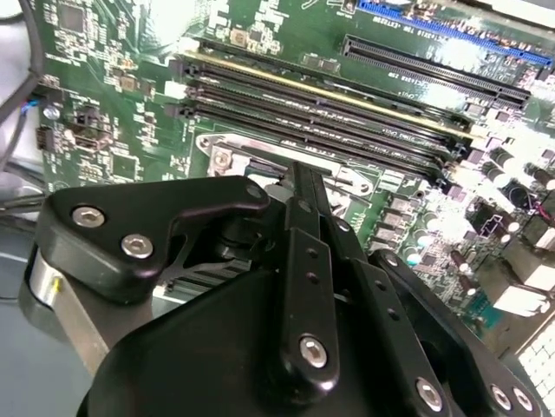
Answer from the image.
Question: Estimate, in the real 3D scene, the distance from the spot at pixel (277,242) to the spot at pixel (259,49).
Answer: 4.3 in.

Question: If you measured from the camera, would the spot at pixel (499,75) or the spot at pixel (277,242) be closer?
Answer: The spot at pixel (277,242).

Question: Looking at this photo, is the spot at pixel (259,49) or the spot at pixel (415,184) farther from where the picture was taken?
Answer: The spot at pixel (415,184).

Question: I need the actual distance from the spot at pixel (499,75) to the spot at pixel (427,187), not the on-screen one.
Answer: 2.6 in.

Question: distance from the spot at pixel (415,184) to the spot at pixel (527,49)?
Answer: 3.1 in.

